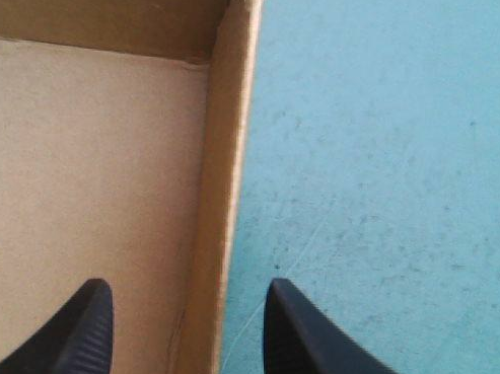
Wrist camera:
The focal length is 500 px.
How far do I shift left or right to line up with the box seen at (52,110) (centimetres)? -> 6.3 to the left
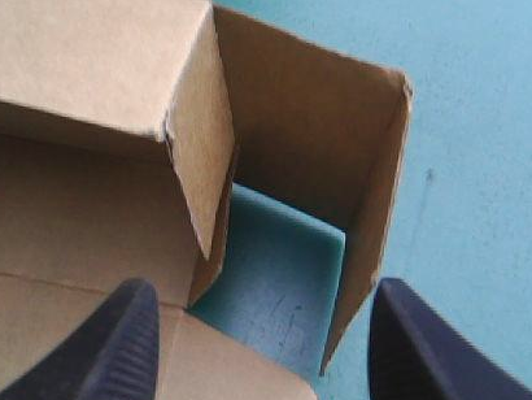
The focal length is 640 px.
How far do I shift left or right to line up with the box seen at (13,231) (centimetres)? -> 17.2 to the left
